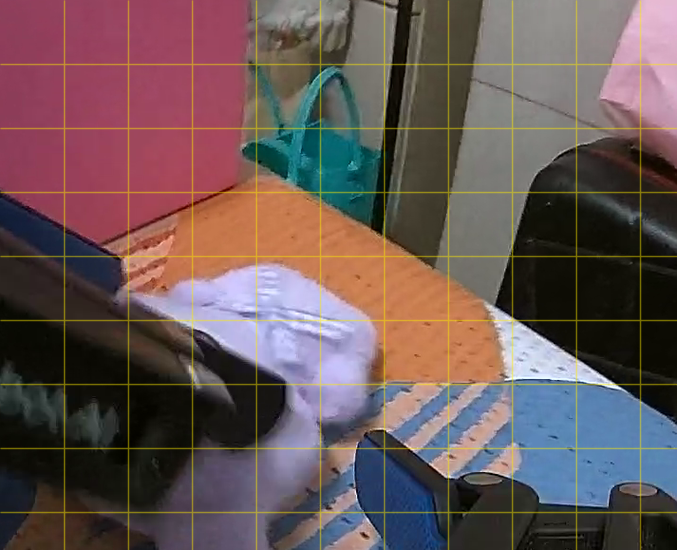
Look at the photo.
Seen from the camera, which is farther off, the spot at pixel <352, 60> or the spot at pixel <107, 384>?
the spot at pixel <352, 60>
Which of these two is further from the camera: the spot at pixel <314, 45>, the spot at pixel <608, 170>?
the spot at pixel <314, 45>
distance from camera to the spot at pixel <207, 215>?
0.284 m
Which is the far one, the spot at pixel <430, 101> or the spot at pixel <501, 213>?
the spot at pixel <430, 101>
